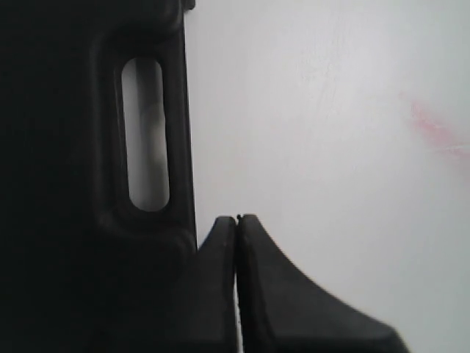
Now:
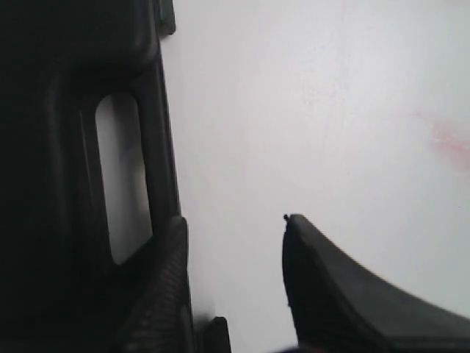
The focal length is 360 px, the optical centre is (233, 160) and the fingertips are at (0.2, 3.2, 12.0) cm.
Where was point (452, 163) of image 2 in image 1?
[425, 141]
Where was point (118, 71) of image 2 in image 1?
[150, 34]
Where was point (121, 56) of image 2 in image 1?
[154, 22]
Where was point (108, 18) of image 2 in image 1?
out of view
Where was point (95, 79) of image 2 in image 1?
[130, 39]
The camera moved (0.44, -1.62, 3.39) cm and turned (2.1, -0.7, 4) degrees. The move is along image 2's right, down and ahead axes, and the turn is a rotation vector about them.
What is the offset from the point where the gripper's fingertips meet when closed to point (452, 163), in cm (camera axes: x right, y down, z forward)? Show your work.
In image 1: (425, 141)
Lens distortion: small
Corrected for the turn = (425, 141) rotated by (-2.1, 0.7, -4) degrees = (429, 141)
Parallax in x = 429 - 452 = -23 px
Pixels from centre = 429 - 233 = 196 px
Depth = (focal length × move right - pixels from centre × move ahead) / parallax = (360 × 0.44 - 196 × 3.39) / (-23) = (158.4 - 664.44) / (-23) = -506.04 / (-23) = 22.0 cm
Right of the camera ≈ 13.1 cm
Down from the camera ≈ 0.2 cm
From the fingertips = (right, down, depth) - fingertips = (13.1, 0.2, 22.0) - (0.2, 3.2, 12.0) = (12.9, -3.0, 10.0) cm
Between the fingers? no
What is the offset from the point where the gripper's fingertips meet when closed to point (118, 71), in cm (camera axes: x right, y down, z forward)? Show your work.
In image 1: (150, 34)
Lens distortion: small
Corrected for the turn = (150, 34) rotated by (-2.1, 0.7, -4) degrees = (148, 55)
Parallax in x = 148 - 118 = 30 px
Pixels from centre = 148 - 233 = -85 px
Depth = (focal length × move right - pixels from centre × move ahead) / parallax = (360 × 0.44 - (-85) × 3.39) / 30 = (158.4 - (-288.15)) / 30 = 446.55 / 30 = 14.9 cm
Right of the camera = (x - centre x) × depth / focal length = (118 - 233) × 14.9 / 360 = -4.8 cm
Down from the camera = (y - centre y) × depth / focal length = (71 - 160) × 14.9 / 360 = -3.7 cm
From the fingertips = (right, down, depth) - fingertips = (-4.8, -3.7, 14.9) - (0.2, 3.2, 12.0) = (-5.0, -6.9, 2.9) cm
Between the fingers? no
